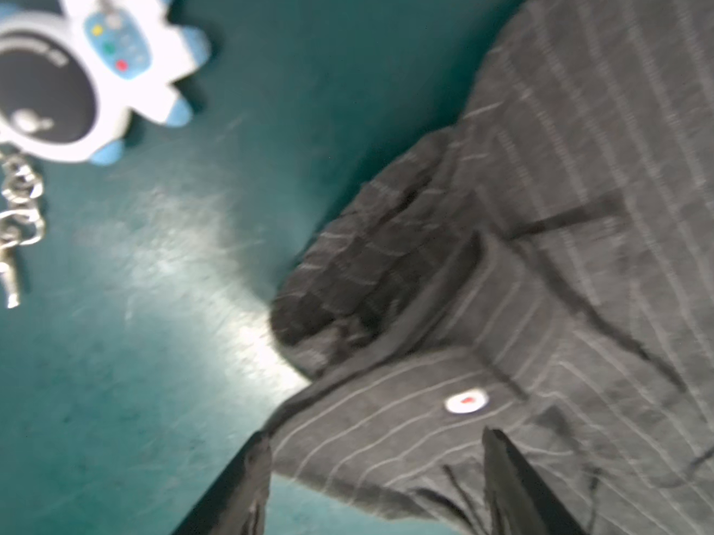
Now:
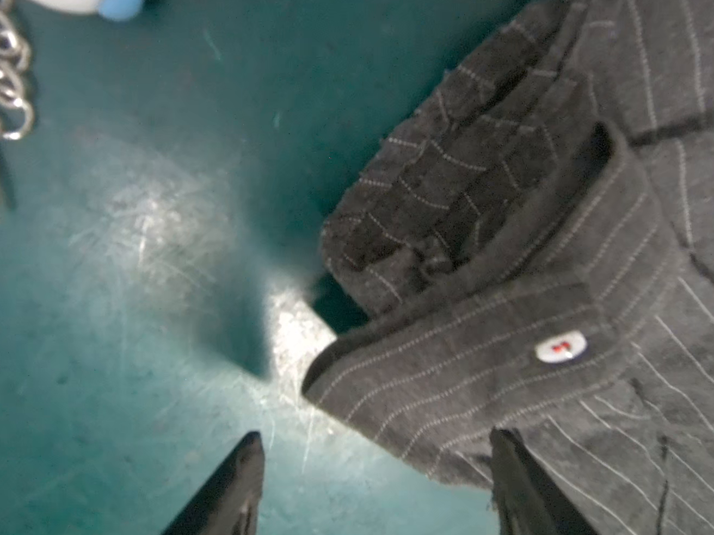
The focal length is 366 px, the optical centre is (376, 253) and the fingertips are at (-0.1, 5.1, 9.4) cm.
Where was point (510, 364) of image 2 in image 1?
[427, 415]
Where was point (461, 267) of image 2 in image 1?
[373, 342]
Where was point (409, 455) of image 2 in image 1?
[355, 500]
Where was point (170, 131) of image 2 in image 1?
[148, 232]
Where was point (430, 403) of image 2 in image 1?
[366, 451]
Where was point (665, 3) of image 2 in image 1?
[532, 134]
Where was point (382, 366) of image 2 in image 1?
[320, 425]
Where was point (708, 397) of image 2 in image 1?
[624, 435]
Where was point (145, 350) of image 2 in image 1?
[132, 396]
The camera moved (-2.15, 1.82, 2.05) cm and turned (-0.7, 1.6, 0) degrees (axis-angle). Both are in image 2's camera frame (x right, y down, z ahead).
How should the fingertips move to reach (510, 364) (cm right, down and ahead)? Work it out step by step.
Match in image 1: (427, 415)
Lens distortion: small
With the camera's turn undone = (427, 415) rotated by (0.7, -1.6, 0) degrees = (416, 409)
Parallax in x = 416 - 510 = -94 px
Pixels from centre = 416 - 376 = 40 px
Depth = (focal length · move right - pixels from centre · move ahead) / parallax = (366 · (-2.15) - 40 · 2.05) / (-94) = (-786.9 - 82) / (-94) = -868.9 / (-94) = 9.2 cm
Right of the camera ≈ 3.4 cm
Down from the camera ≈ 2.6 cm
From the fingertips = (right, down, depth) - fingertips = (3.4, 2.6, 9.2) - (-0.1, 5.1, 9.4) = (3.5, -2.5, -0.2) cm
Between the fingers? no
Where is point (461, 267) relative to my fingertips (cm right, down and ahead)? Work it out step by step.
Match in image 1: (373, 342)
Lens distortion: small
With the camera's turn undone = (373, 342) rotated by (0.7, -1.6, 0) degrees = (363, 337)
Parallax in x = 363 - 461 = -98 px
Pixels from centre = 363 - 376 = -13 px
Depth = (focal length · move right - pixels from centre · move ahead) / parallax = (366 · (-2.15) - (-13) · 2.05) / (-98) = (-786.9 - (-26.65)) / (-98) = -760.25 / (-98) = 7.8 cm
Right of the camera = (x - centre x) · depth / focal length = (461 - 376) · 7.8 / 366 = 1.8 cm
Down from the camera = (y - centre y) · depth / focal length = (267 - 253) · 7.8 / 366 = 0.3 cm
From the fingertips = (right, down, depth) - fingertips = (1.8, 0.3, 7.8) - (-0.1, 5.1, 9.4) = (1.9, -4.8, -1.6) cm
Between the fingers? no
